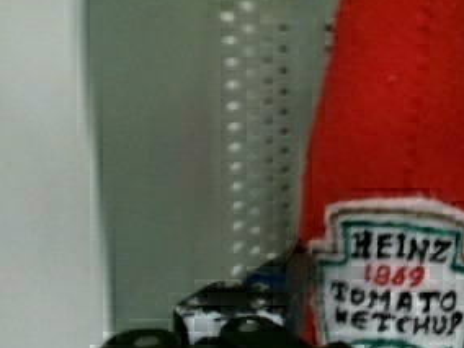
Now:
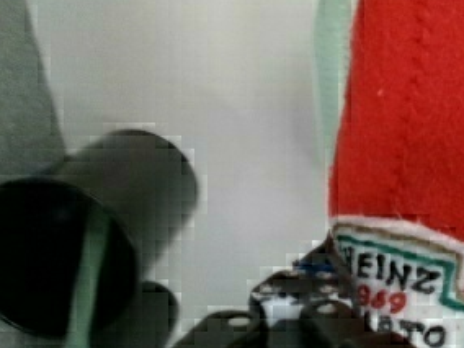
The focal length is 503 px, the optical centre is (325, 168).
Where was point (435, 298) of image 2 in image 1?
moved
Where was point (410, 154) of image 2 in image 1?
moved
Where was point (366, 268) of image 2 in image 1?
moved
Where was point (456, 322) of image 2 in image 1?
moved
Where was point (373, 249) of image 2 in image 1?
moved
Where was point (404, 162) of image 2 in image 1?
moved
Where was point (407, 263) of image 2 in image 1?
moved
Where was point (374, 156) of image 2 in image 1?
moved
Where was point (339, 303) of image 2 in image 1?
on the gripper
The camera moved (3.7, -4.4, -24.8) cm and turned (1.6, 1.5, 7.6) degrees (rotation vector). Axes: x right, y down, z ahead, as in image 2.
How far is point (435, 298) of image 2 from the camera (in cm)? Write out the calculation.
Same point in image 1: it moved, so can't triangulate
Depth by eye ≈ 14.1 cm
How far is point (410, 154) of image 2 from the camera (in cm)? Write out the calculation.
Same point in image 1: it moved, so can't triangulate
Depth by eye ≈ 14.2 cm
